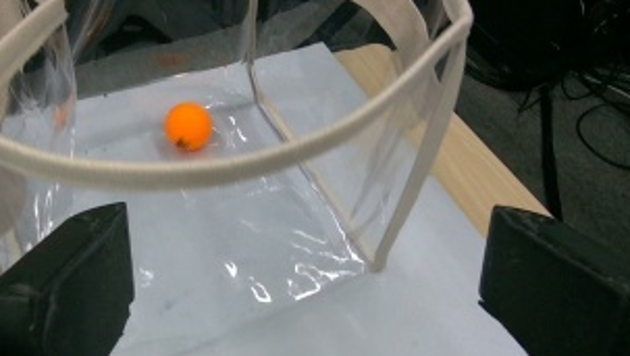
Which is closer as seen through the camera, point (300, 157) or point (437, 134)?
point (300, 157)

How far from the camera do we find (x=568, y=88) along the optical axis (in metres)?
1.628

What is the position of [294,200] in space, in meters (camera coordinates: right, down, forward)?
(-0.018, 0.020, 0.386)

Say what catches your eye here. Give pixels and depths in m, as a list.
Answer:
- bag (246, 165): 0.132 m

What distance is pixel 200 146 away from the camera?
40.0 centimetres

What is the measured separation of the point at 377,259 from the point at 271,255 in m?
0.082

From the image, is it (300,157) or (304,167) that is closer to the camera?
(300,157)

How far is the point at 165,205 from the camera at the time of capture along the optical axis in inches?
14.18

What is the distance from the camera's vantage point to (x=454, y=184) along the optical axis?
0.454m

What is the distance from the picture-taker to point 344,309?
1.097ft

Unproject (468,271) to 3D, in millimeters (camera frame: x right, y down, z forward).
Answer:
(123, 76, 374)

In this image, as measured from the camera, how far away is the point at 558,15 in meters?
1.429

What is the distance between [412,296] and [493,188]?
0.170 meters

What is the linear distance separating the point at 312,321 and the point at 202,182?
0.223 m

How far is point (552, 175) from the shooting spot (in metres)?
1.366

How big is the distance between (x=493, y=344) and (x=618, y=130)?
1480mm

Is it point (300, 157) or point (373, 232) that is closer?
point (300, 157)

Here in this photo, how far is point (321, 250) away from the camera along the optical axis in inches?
14.21
